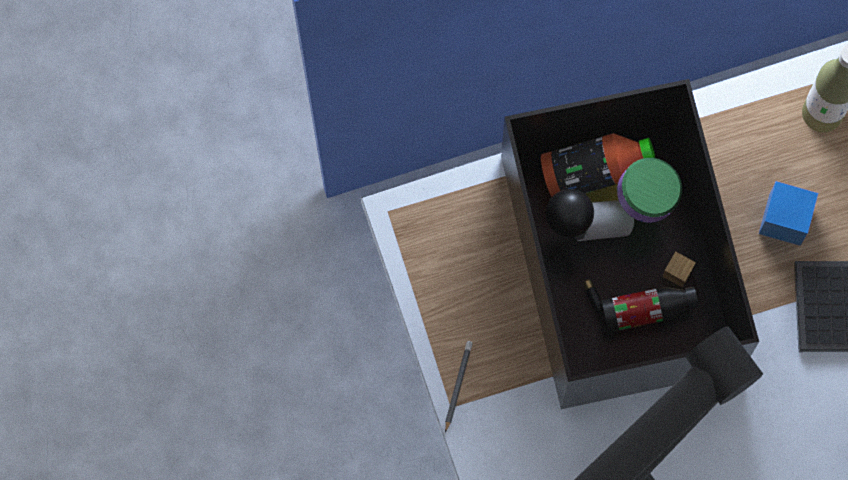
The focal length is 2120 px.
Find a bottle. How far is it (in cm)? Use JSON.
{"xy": [592, 163], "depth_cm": 293.7}
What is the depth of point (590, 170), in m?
2.939
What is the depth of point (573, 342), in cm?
297.6
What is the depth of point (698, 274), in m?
3.003
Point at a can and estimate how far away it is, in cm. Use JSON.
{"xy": [649, 190], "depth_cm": 290.4}
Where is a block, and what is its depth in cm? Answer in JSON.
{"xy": [788, 213], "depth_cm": 296.6}
